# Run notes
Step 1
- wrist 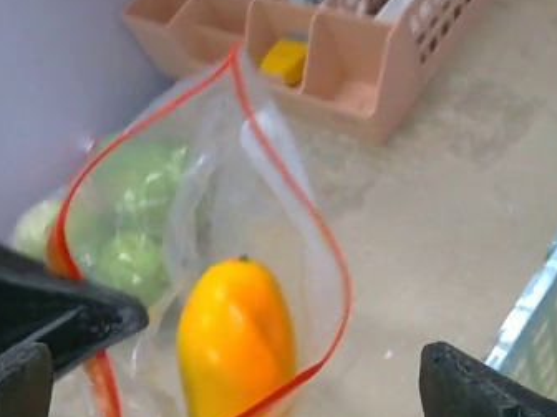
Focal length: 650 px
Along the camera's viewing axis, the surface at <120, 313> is 28.4 centimeters out.
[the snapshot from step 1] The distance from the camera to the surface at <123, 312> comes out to 28.5 centimeters.
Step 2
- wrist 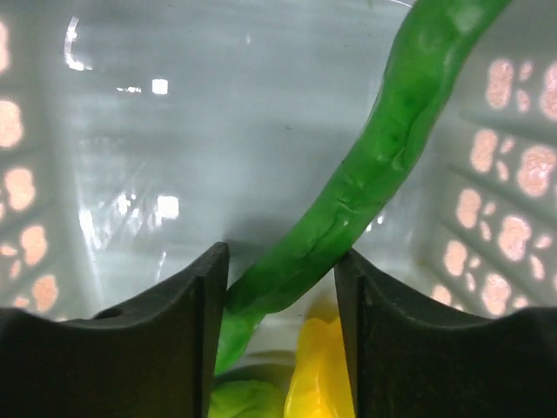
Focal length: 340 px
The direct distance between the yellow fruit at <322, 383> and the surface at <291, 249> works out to 5.8 centimeters.
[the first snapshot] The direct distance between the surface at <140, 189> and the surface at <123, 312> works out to 30.6 centimeters.
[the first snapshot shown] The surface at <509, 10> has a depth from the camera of 64.6 centimeters.
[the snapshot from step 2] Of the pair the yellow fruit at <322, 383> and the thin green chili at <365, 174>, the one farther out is the yellow fruit.
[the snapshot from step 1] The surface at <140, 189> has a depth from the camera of 57.9 centimeters.
